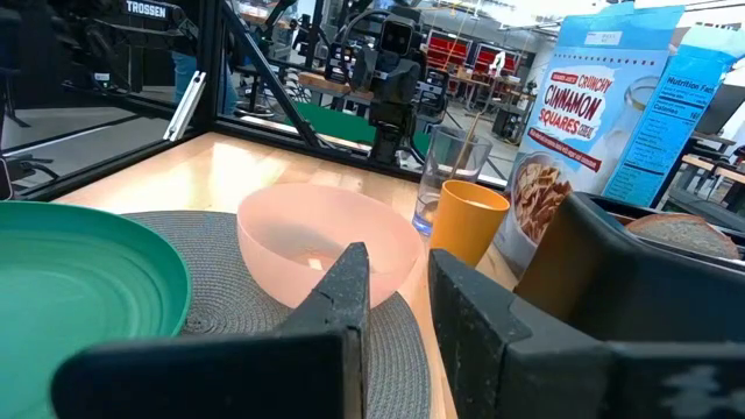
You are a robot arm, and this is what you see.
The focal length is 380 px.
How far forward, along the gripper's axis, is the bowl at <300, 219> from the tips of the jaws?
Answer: approximately 29.6cm
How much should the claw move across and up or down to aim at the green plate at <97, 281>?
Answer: left 23.1cm, then down 10.4cm
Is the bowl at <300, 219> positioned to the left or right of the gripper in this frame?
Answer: left
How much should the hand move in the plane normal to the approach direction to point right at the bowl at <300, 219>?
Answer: left 9.0cm, then down 10.3cm
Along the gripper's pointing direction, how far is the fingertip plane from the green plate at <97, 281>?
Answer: approximately 16.6cm
